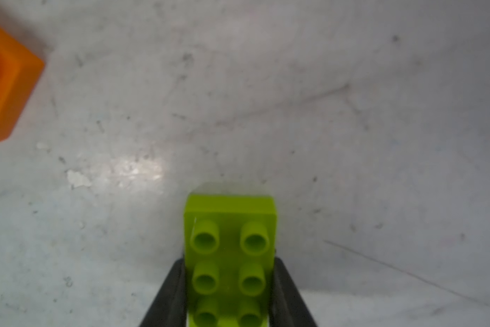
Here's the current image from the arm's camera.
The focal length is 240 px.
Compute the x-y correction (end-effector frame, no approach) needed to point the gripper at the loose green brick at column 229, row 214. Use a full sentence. To face the loose green brick at column 229, row 214 head-on, the hand should translate 0.0 in to the left and 1.3 in up.
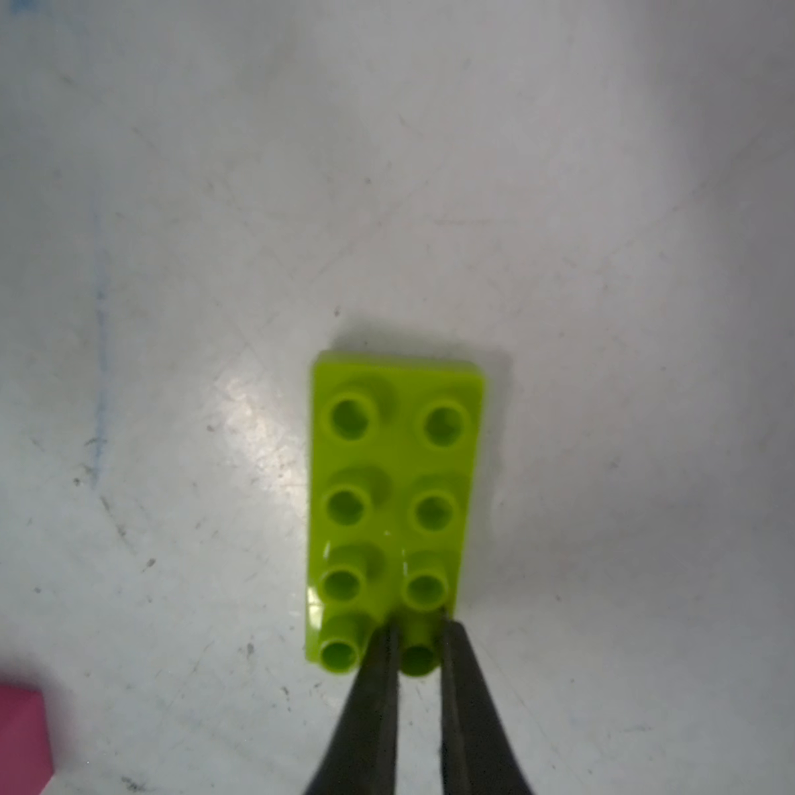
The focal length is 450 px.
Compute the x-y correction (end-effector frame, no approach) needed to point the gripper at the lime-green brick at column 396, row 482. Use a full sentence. To face the lime-green brick at column 396, row 482 head-on, the hand should translate 0.2 in to the left and 1.4 in up.
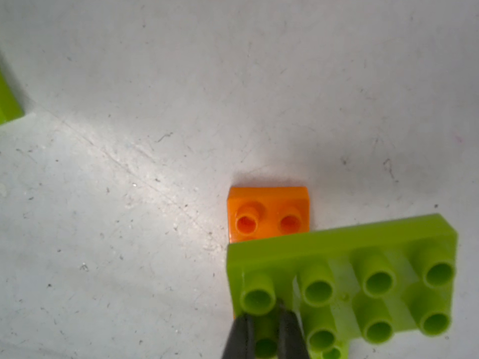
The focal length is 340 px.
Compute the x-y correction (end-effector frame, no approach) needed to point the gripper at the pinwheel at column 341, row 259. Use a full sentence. To face the pinwheel at column 341, row 259 head-on, the hand should translate 0.8 in to the right and 0.8 in up.
